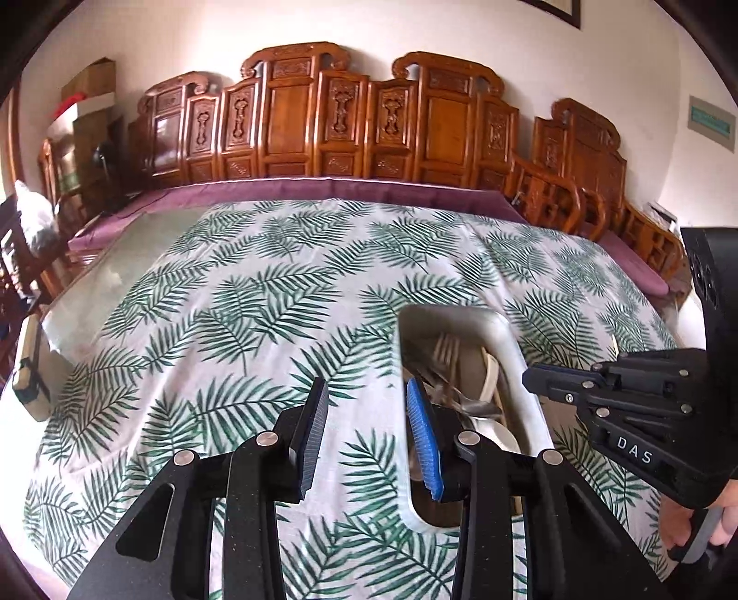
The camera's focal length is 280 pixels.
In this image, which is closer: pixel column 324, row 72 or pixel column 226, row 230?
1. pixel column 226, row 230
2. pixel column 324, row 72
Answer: 1
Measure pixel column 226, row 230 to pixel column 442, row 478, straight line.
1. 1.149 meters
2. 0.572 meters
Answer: 2
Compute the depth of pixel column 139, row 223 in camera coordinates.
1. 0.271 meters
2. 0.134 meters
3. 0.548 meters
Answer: 3
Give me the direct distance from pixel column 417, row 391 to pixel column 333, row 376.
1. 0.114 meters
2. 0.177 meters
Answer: 2
